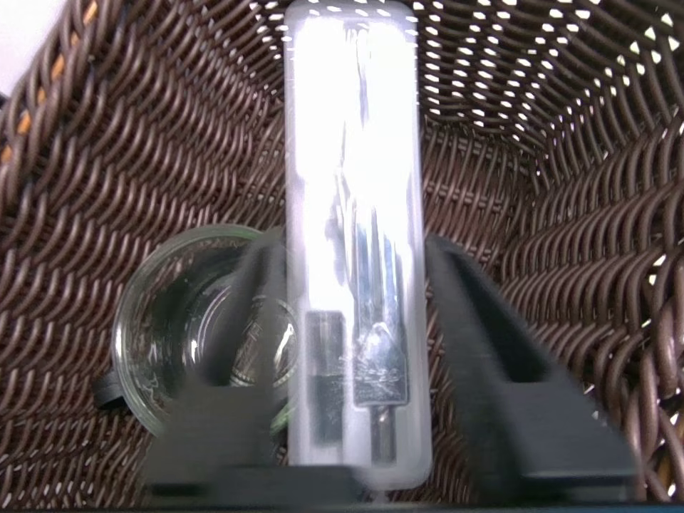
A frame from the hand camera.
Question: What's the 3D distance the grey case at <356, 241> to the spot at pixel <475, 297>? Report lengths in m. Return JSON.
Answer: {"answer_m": 0.041}

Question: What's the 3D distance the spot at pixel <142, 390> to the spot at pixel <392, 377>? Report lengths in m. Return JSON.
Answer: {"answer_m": 0.085}

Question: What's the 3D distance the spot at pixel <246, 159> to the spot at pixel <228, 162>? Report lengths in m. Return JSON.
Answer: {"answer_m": 0.011}

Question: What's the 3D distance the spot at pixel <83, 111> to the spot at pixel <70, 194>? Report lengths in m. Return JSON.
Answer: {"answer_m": 0.028}

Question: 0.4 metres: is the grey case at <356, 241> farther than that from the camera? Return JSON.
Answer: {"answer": false}

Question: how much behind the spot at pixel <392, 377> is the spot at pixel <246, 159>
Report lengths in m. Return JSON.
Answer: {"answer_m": 0.079}

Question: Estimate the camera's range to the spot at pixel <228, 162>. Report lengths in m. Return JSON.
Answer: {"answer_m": 0.218}

